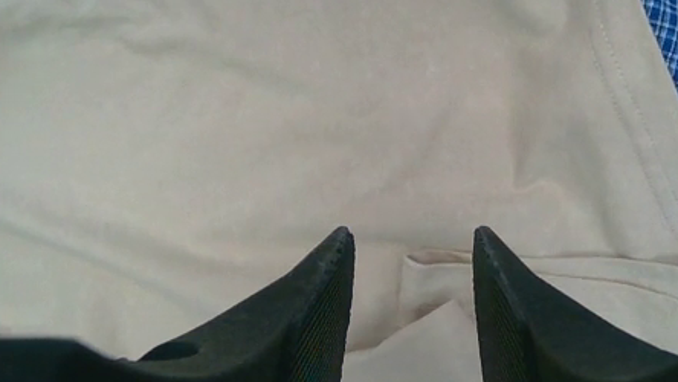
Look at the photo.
the tan cloth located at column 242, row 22 distance (gripper tips) - 15 cm
